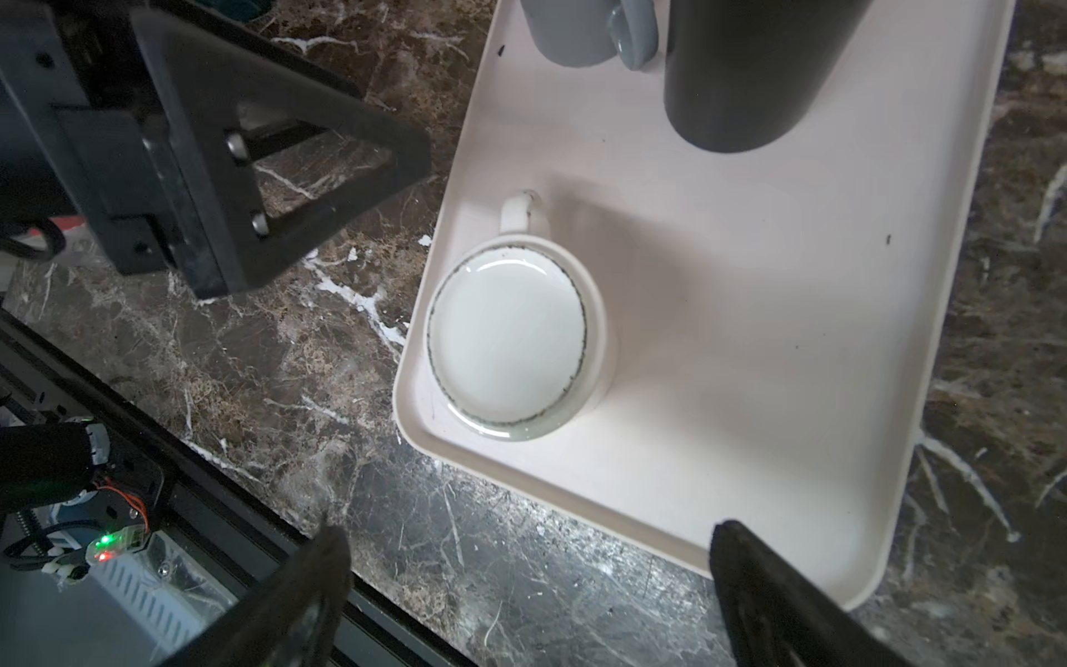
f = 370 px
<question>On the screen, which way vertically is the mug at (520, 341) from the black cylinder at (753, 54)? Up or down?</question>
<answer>down</answer>
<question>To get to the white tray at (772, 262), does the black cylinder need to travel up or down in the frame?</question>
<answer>down</answer>
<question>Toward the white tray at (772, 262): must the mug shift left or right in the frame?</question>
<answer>right</answer>
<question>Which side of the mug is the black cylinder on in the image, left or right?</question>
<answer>right</answer>
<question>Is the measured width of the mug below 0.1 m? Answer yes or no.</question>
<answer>yes</answer>
